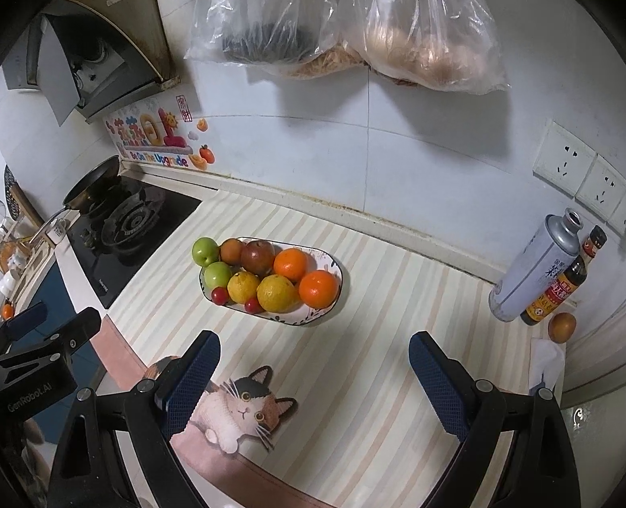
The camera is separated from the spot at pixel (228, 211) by twenty-three inches.
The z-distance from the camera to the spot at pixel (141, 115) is twenty-two inches.
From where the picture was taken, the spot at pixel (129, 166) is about thirty-five inches away.
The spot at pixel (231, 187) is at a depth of twenty-four inches.
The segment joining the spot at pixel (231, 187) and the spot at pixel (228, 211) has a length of three inches.
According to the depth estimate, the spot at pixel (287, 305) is fifteen inches from the camera.
